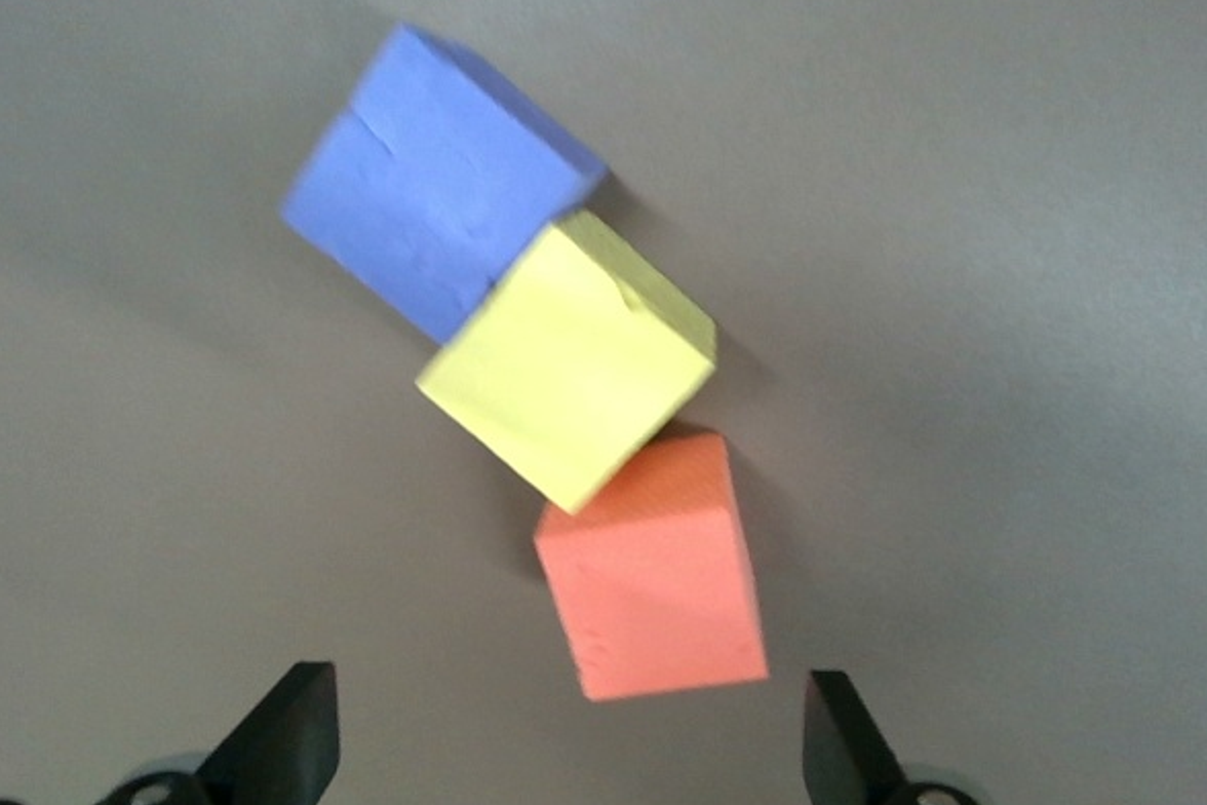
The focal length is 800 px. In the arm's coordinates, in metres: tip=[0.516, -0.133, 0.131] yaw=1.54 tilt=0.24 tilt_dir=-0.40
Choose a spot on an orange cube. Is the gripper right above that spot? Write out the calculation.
Orange cube: at (651, 571)
Where the gripper would land: (610, 534)
Error right in the picture ≈ 0.012 m
Error up in the picture ≈ -0.013 m
Picture right, in the arm's axes = (cos(yaw), sin(yaw)) = (cos(1.54), sin(1.54)) = (0.031, 1.000)
Picture up, in the arm's axes = (-sin(yaw), cos(yaw)) = (-1.000, 0.031)
Move = error right × picture right + error up × picture up = 0.012 × (0.031, 1.000) + (-0.013) × (-1.000, 0.031) = (0.013, 0.012) m
New position = tip + move = (0.516, -0.133) + (0.013, 0.012) = (0.529, -0.121) m
Length of the move = √(0.013² + 0.012²) = 0.018 m
Lined up (within 0.02 m)? 0.018 < 0.02, so yes
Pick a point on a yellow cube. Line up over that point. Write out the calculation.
Yellow cube: at (569, 358)
Where the gripper would land: (610, 534)
Error right in the picture ≈ -0.010 m
Error up in the picture ≈ 0.055 m
Picture right, in the arm's axes = (cos(yaw), sin(yaw)) = (cos(1.54), sin(1.54)) = (0.031, 1.000)
Picture up, in the arm's axes = (-sin(yaw), cos(yaw)) = (-1.000, 0.031)
Move = error right × picture right + error up × picture up = -0.010 × (0.031, 1.000) + 0.055 × (-1.000, 0.031) = (-0.055, -0.008) m
New position = tip + move = (0.516, -0.133) + (-0.055, -0.008) = (0.461, -0.141) m
Length of the move = √((-0.055)² + (-0.008)²) = 0.056 m
Lined up before moving (within 0.02 m)? 0.056 ≥ 0.02, so no
